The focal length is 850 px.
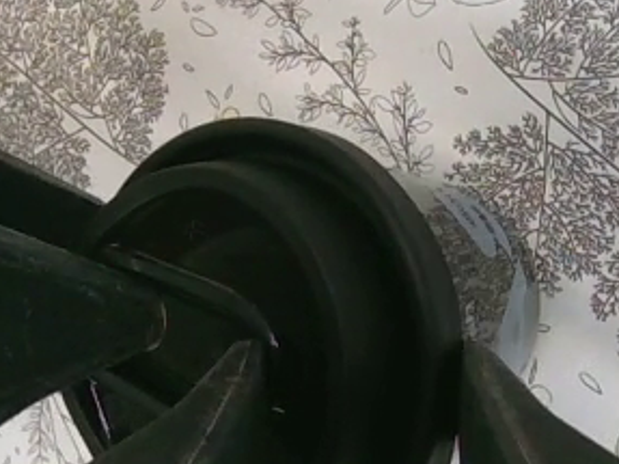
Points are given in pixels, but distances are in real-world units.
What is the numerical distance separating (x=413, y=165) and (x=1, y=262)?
0.136 m

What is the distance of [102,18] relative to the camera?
1.014ft

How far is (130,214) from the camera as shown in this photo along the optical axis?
0.162 m

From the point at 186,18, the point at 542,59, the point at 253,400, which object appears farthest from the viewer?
the point at 186,18

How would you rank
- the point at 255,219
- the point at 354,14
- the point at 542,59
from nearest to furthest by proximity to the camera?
1. the point at 255,219
2. the point at 542,59
3. the point at 354,14

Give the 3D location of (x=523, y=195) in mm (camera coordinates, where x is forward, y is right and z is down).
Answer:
(232, 59, -10)

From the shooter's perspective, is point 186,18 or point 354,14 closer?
point 354,14

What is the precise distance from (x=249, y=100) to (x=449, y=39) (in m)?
0.071

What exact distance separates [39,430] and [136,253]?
7.89 inches

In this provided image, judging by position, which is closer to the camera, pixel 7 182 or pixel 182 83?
pixel 7 182

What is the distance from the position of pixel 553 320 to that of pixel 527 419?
132 mm

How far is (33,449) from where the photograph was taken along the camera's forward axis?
13.40 inches

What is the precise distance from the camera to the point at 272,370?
14.9cm

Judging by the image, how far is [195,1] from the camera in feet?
0.942

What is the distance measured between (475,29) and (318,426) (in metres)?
0.138

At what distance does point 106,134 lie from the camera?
1.020 feet

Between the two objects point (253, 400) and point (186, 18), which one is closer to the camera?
point (253, 400)

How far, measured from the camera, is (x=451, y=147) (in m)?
0.242

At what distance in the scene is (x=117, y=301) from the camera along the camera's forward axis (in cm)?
15.9

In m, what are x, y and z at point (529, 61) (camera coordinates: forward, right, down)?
(0.229, 0.060, -0.047)

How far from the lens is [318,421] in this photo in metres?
0.143

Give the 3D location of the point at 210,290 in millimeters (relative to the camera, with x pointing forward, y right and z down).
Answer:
(157, -18, 11)

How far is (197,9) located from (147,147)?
0.050m
